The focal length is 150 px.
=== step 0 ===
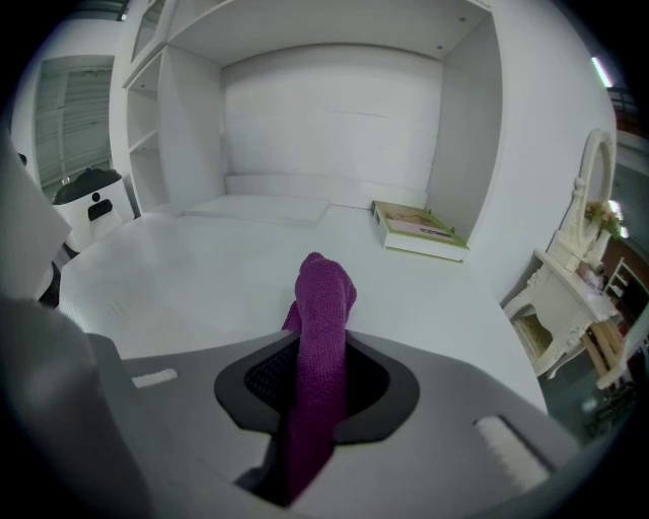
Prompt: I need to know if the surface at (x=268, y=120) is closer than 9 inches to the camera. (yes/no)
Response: no

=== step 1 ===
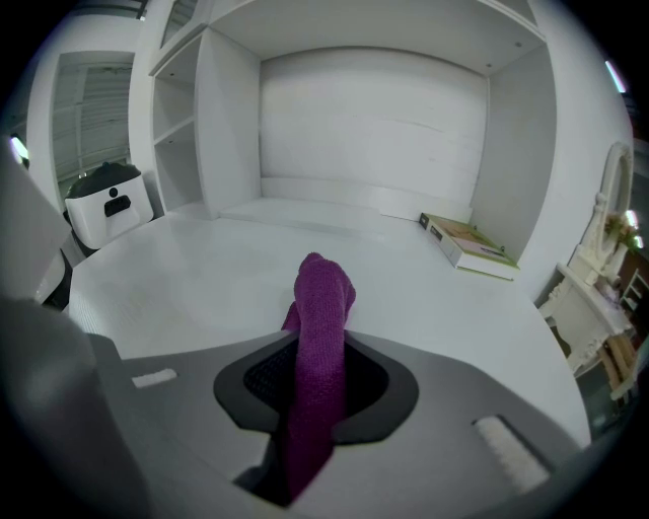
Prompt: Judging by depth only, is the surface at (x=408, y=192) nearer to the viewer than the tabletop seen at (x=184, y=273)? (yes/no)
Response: no

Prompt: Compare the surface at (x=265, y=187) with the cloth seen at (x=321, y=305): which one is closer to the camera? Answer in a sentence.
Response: Measured from the camera, the closer of the surface at (x=265, y=187) and the cloth seen at (x=321, y=305) is the cloth seen at (x=321, y=305).

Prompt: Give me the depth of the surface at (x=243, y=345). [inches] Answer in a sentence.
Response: The camera sees the surface at (x=243, y=345) at a depth of 2.9 inches.

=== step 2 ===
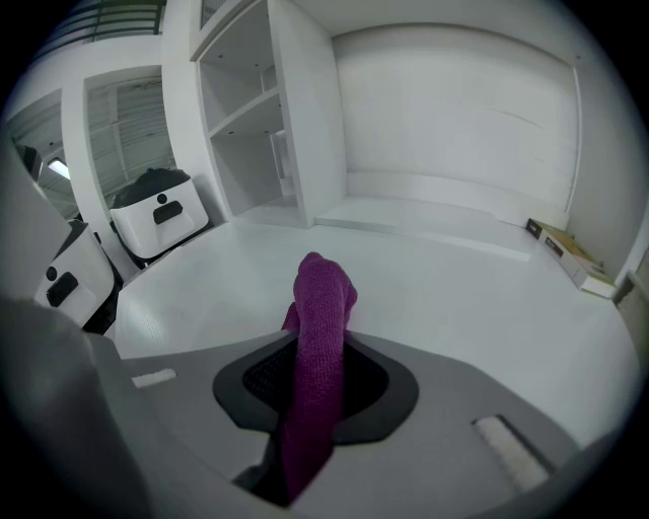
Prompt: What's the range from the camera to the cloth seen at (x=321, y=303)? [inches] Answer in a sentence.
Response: From the viewpoint of this photo, the cloth seen at (x=321, y=303) is 3.4 inches away.

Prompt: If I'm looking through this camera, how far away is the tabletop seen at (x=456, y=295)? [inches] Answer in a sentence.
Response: The camera depth at the tabletop seen at (x=456, y=295) is 5.1 inches.

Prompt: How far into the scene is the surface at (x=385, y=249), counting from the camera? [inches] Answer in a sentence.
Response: Seen from the camera, the surface at (x=385, y=249) lies at a depth of 8.4 inches.

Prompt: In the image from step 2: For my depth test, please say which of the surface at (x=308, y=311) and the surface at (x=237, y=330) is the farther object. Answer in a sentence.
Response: In terms of distance to the camera, between the surface at (x=308, y=311) and the surface at (x=237, y=330) the larger belongs to the surface at (x=237, y=330).

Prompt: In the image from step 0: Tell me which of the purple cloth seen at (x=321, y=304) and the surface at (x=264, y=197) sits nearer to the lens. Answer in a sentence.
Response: Between the purple cloth seen at (x=321, y=304) and the surface at (x=264, y=197), the one more in the foreground is the purple cloth seen at (x=321, y=304).

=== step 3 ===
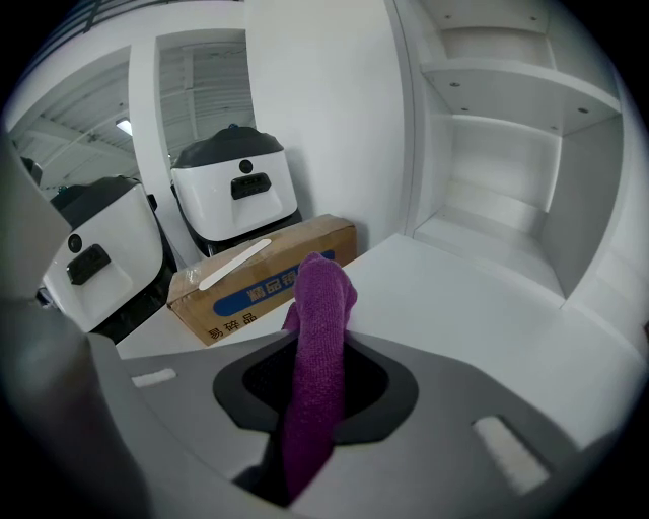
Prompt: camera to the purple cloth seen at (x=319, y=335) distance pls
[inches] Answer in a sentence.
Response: Along the camera's viewing axis, the purple cloth seen at (x=319, y=335) is 3.0 inches out.

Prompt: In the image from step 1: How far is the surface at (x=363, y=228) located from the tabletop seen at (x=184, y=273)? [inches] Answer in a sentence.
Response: The Euclidean distance from the surface at (x=363, y=228) to the tabletop seen at (x=184, y=273) measures 12.2 inches.

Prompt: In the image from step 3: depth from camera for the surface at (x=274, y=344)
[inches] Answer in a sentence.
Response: The surface at (x=274, y=344) has a depth from the camera of 3.1 inches.

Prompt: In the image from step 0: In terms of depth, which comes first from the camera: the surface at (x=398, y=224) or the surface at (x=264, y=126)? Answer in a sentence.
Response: Between the surface at (x=264, y=126) and the surface at (x=398, y=224), the nearer to the camera turns out to be the surface at (x=398, y=224).

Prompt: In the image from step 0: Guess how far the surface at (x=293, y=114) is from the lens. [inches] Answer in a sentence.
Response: The camera depth at the surface at (x=293, y=114) is 14.1 inches.

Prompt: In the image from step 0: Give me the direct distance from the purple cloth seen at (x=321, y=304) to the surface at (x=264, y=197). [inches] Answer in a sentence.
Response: Going straight from the purple cloth seen at (x=321, y=304) to the surface at (x=264, y=197) covers 18.2 inches.

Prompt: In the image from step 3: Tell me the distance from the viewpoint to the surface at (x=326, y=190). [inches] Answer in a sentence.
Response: The surface at (x=326, y=190) appears at a camera distance of 28.0 inches.

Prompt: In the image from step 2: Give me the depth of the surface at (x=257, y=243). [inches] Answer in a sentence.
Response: The depth of the surface at (x=257, y=243) is 10.9 inches.

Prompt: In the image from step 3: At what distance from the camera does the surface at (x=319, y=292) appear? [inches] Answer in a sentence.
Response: The surface at (x=319, y=292) is at a depth of 3.6 inches.

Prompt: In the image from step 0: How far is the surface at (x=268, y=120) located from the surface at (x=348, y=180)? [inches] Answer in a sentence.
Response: The vector from the surface at (x=268, y=120) to the surface at (x=348, y=180) has a length of 12.8 inches.

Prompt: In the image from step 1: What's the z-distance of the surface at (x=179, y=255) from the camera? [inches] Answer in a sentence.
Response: Relative to the camera, the surface at (x=179, y=255) sits at a depth of 8.0 inches.

